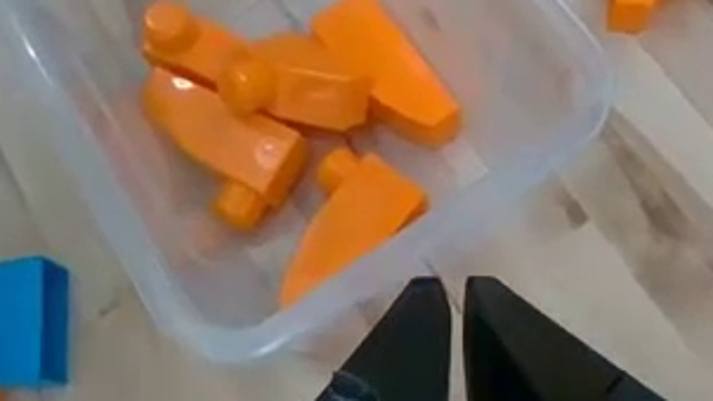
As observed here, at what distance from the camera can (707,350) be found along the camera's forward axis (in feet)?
1.24

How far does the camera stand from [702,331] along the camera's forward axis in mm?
382

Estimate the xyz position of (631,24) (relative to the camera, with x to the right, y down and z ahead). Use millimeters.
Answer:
(160, -102, 433)

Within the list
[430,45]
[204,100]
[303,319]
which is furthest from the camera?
[430,45]

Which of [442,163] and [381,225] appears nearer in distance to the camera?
[381,225]

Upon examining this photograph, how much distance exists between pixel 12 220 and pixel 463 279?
0.26 metres

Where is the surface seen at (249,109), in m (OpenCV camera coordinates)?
(-0.055, -0.048, 0.404)

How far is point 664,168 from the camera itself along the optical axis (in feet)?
1.35

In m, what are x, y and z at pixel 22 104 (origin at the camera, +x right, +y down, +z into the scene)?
(-0.202, -0.058, 0.474)

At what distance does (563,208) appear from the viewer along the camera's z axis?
412mm

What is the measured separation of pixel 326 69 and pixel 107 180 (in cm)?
15.0

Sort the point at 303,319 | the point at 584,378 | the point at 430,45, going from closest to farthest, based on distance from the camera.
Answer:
the point at 584,378 < the point at 303,319 < the point at 430,45

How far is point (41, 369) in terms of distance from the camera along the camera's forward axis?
388mm

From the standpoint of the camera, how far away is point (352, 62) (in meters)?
0.42

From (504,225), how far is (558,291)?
4.5 cm

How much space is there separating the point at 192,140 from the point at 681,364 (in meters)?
0.28

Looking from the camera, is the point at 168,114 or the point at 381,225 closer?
the point at 381,225

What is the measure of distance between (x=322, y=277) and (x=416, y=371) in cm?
30.6

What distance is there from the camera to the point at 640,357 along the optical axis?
38.2 cm

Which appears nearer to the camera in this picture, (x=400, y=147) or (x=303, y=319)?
(x=303, y=319)

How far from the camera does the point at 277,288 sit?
0.41 m

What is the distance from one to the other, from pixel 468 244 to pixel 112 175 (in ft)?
0.64

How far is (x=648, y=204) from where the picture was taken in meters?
0.41
